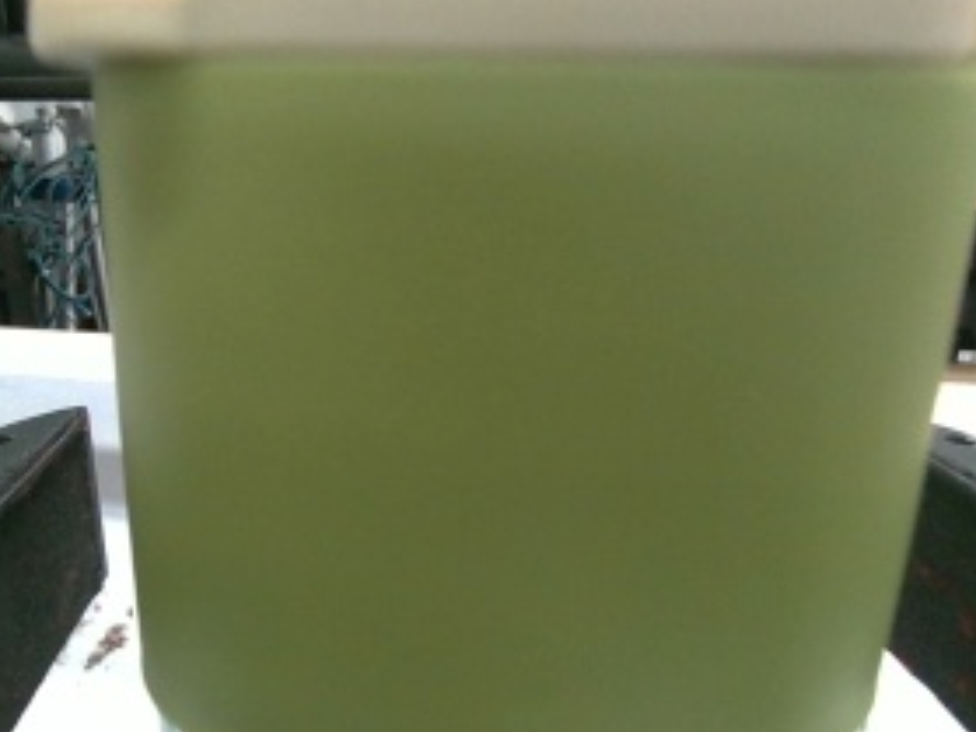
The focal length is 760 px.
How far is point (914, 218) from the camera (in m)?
0.037
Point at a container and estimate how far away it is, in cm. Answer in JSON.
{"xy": [522, 408], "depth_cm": 4.0}
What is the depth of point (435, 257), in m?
0.040
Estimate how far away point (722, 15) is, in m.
0.038
